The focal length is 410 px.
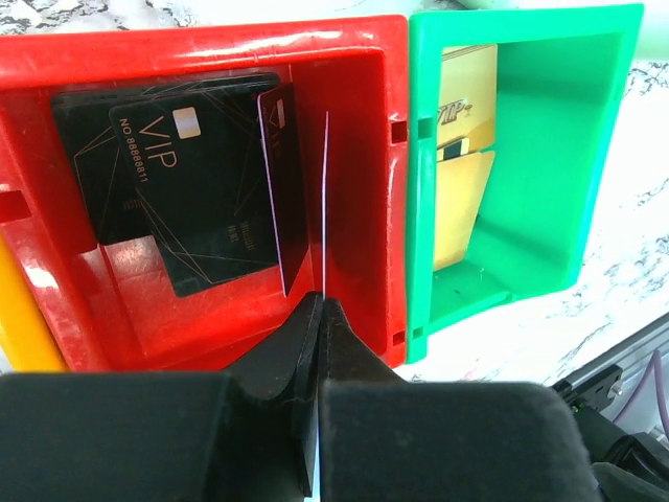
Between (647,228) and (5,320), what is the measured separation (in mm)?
514

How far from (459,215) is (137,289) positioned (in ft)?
0.62

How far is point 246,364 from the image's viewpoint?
84mm

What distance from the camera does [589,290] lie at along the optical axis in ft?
1.35

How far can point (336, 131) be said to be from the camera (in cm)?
16.5

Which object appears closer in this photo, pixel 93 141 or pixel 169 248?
pixel 93 141

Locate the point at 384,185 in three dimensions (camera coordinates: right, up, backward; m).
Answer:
(0.017, 0.025, -0.145)

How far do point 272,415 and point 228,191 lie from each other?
0.14 metres

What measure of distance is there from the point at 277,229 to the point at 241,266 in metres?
0.03

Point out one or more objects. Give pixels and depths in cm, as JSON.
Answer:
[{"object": "card", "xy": [325, 209], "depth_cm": 19.3}]

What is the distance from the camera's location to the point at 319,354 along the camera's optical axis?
95mm

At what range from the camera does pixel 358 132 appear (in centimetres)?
15.0

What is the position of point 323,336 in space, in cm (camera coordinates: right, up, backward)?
(-0.3, -2.0, -10.4)

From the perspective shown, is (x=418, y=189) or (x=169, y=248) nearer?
(x=418, y=189)

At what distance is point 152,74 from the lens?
0.329 feet

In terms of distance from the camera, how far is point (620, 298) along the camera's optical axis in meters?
0.45

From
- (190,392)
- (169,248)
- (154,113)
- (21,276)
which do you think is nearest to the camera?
(190,392)

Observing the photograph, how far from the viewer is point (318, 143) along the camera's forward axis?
0.597 feet
